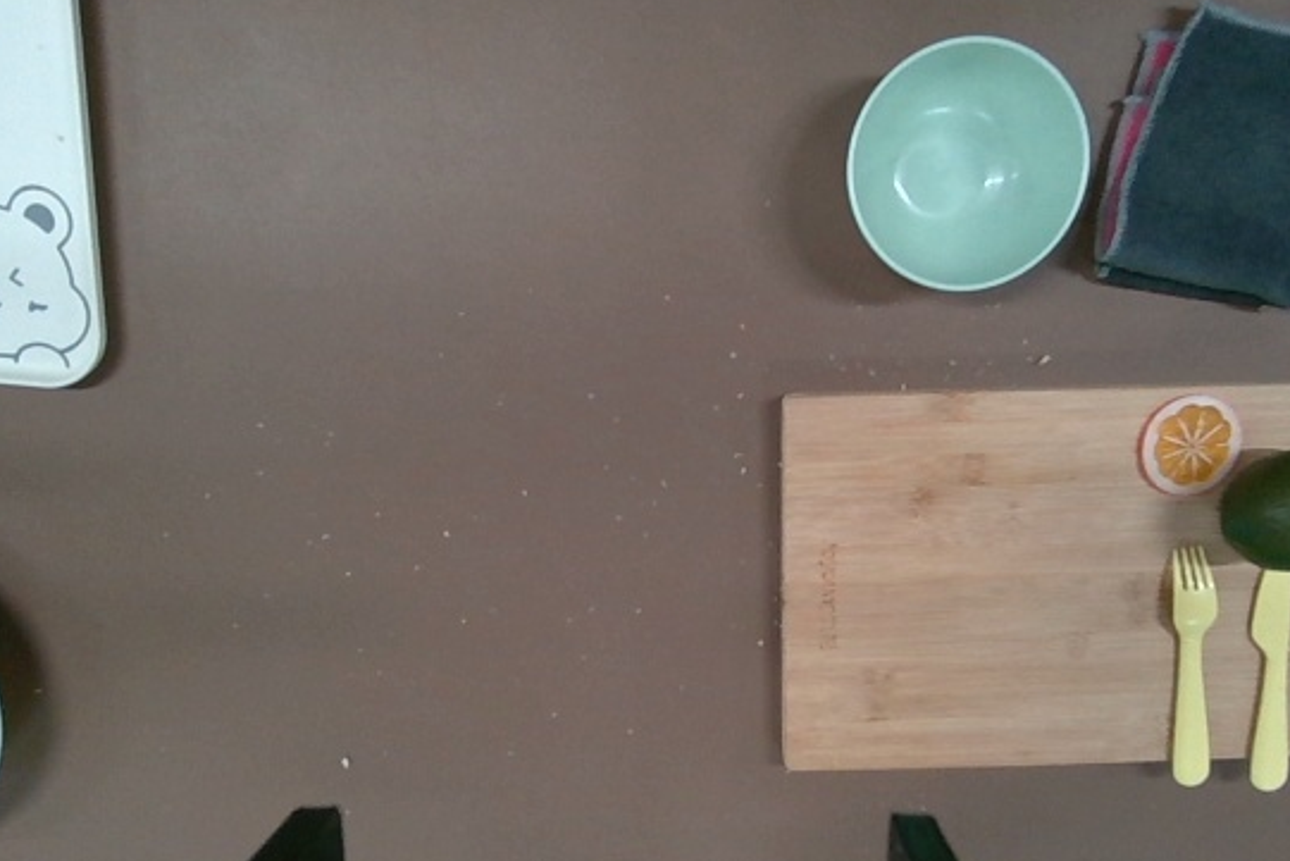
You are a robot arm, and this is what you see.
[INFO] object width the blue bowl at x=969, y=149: 11.7cm.
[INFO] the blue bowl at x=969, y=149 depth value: 48.9cm.
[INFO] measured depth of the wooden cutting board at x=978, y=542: 54.4cm.
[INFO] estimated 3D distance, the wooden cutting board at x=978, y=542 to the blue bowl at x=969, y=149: 22.0cm.
